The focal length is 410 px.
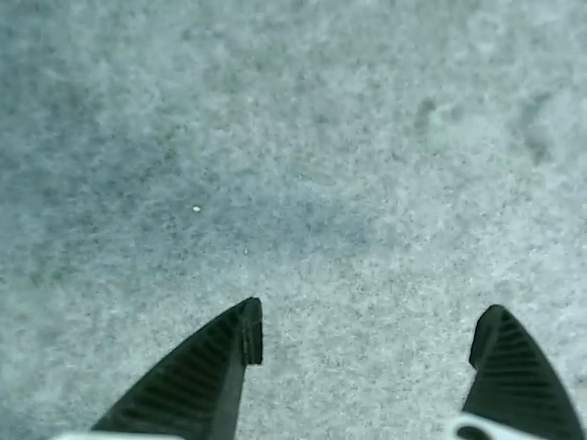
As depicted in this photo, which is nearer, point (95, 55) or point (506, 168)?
point (95, 55)

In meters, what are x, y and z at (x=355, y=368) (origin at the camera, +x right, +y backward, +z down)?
(0.021, -0.171, 0.061)

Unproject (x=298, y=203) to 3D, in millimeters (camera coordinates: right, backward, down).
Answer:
(-2, -149, -6)

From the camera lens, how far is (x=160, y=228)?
14.8 centimetres

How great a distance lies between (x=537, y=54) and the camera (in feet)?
0.461

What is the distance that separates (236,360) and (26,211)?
0.096 meters

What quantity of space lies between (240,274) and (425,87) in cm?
9.3

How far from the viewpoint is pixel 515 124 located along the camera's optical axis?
14.7 cm

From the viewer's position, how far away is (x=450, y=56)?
138mm

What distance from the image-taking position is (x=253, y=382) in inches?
6.65

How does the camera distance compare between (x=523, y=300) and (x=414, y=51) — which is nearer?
(x=414, y=51)

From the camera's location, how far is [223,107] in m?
0.138

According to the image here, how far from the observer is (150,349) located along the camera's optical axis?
0.528 ft

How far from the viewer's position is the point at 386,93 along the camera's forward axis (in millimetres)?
140

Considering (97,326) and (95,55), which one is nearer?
(95,55)

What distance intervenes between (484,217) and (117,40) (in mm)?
140

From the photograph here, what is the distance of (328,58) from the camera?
5.34 inches

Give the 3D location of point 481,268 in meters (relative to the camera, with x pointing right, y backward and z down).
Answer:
(0.069, -0.162, 0.019)

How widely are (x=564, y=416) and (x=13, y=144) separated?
0.166 metres

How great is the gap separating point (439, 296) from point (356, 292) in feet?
0.110

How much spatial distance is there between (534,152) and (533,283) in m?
0.053
